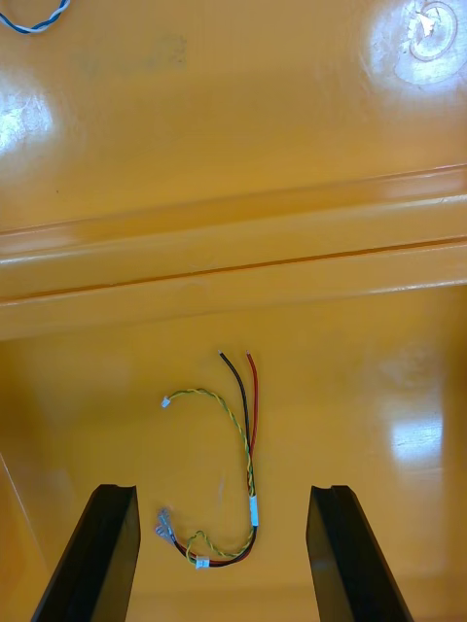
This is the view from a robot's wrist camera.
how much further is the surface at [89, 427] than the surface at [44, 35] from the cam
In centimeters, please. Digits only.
6.4
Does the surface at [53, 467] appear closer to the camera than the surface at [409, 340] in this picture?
No.
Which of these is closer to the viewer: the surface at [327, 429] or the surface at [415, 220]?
surface at [415, 220]
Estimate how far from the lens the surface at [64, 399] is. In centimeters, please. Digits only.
22.4
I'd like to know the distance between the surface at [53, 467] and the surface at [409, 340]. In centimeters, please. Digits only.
22.7
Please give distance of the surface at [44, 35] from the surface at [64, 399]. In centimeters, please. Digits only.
18.3
